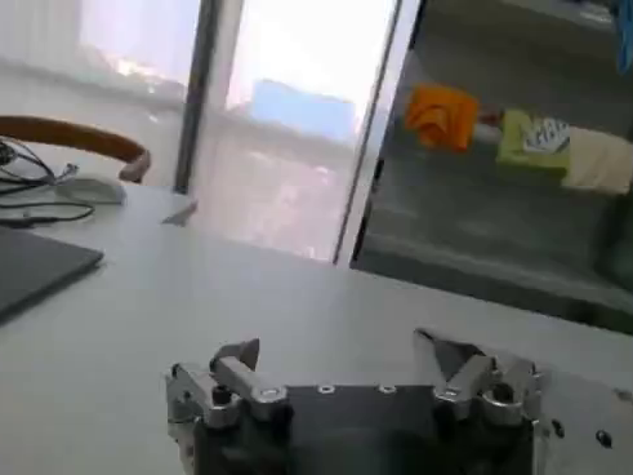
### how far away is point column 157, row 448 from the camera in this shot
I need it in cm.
24.5

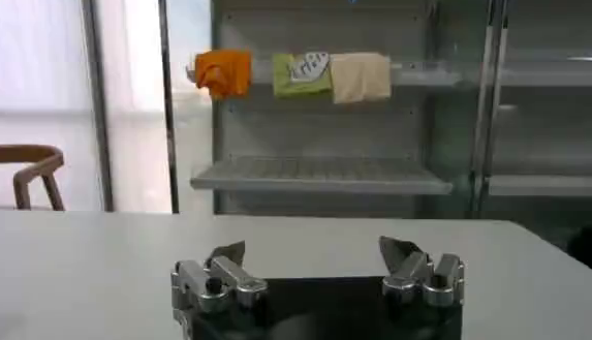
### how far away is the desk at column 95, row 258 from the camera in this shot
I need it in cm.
46.8

